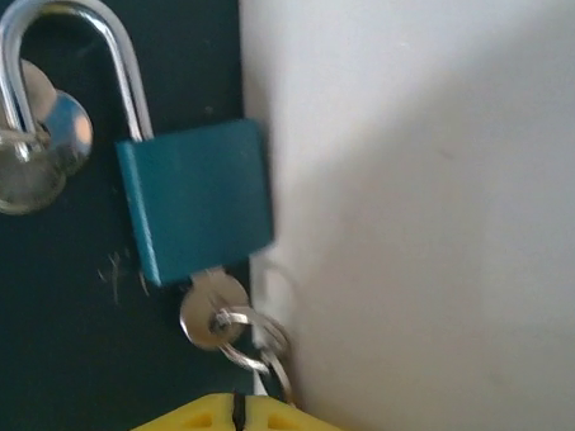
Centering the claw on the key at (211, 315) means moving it 0.006 m left and 0.018 m up.
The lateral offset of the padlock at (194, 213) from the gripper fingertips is 0.009 m left.
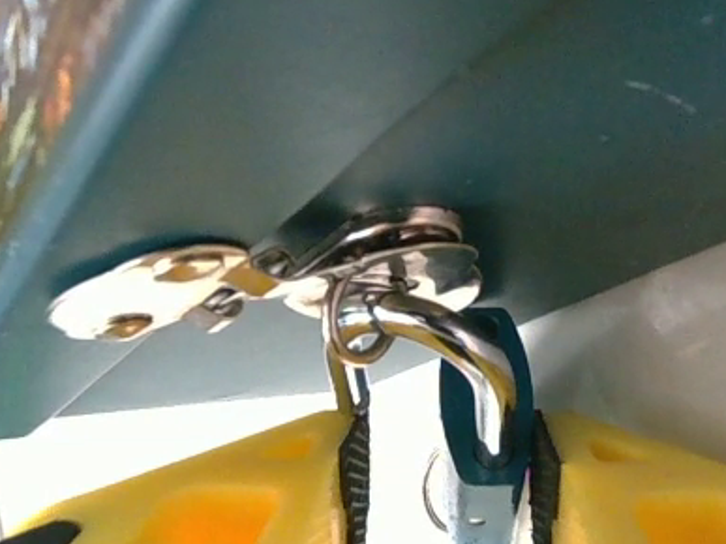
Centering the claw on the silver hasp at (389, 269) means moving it 0.007 m left and 0.031 m up.
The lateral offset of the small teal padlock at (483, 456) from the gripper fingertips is 0.004 m right.
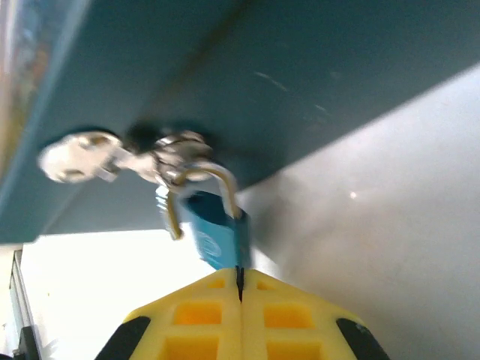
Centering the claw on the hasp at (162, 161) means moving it 0.022 m left and 0.041 m up.
